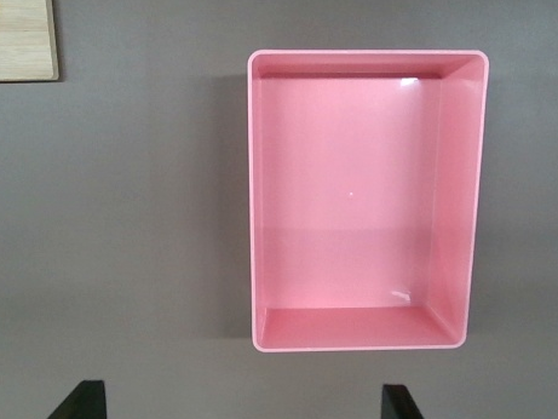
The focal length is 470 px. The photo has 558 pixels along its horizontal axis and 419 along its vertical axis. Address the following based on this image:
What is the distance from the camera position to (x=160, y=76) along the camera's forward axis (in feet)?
1.839

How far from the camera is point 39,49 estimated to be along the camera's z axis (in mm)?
542

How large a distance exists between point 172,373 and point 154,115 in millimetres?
341

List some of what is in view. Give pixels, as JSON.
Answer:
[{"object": "large salmon-pink plastic bin", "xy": [264, 196]}]

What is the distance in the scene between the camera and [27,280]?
60.1 centimetres

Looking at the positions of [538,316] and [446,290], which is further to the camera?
[538,316]

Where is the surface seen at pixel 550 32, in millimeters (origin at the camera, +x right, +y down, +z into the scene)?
(324, -212, 560)

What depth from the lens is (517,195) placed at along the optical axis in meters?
0.594

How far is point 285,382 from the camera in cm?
63.4

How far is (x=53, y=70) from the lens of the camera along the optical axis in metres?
0.548

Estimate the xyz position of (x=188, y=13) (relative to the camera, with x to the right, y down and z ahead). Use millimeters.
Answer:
(-106, -227, 549)

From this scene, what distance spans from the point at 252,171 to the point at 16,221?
32.5 centimetres

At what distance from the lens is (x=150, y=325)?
615mm

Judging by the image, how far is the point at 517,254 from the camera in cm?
60.8

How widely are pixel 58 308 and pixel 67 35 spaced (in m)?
0.340

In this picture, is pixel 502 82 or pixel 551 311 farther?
pixel 551 311

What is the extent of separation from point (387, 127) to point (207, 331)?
13.78 inches
